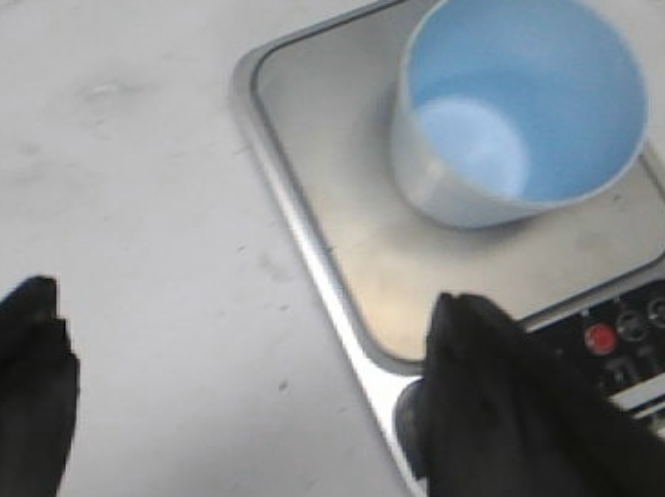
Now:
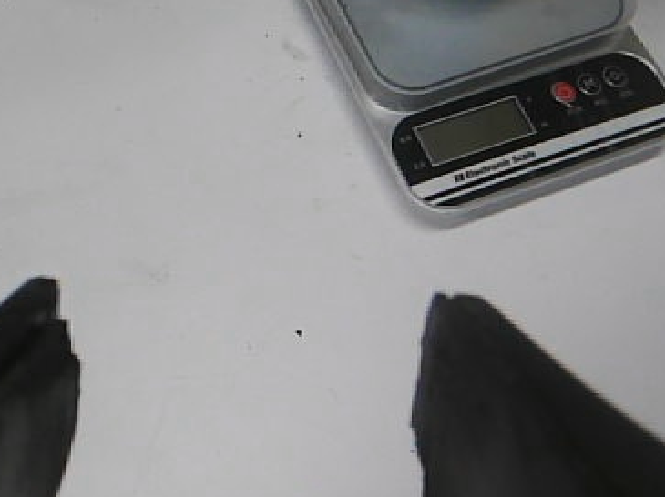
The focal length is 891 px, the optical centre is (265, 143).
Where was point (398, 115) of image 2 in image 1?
[399, 382]
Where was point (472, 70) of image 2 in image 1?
hidden
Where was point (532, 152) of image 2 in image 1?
hidden
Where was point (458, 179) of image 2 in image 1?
hidden
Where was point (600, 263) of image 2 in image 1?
out of view
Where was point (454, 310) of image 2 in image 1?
on the gripper
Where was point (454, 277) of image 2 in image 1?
out of view
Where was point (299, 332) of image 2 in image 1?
out of view
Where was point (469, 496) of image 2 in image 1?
on the gripper
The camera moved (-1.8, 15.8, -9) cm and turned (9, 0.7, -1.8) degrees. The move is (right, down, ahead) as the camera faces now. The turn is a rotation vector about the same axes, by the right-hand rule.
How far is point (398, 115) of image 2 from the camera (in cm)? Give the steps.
In image 1: (399, 382)
Lens distortion: small
With the camera's turn undone = (399, 382) rotated by (-9, -0.7, 1.8) degrees = (385, 544)
Parallax in y = 544 - 115 = 429 px
Pixels from centre = 544 - 143 = 401 px
Depth = (focal length * move down - pixels from centre * move ahead) / parallax = (891 * 15.8 - 401 * (-9)) / 429 = (14077.8 - (-3609)) / 429 = 17686.8 / 429 = 41.2 cm
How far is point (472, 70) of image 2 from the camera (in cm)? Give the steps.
In image 1: hidden, so can't triangulate
Depth by eye: about 41.1 cm
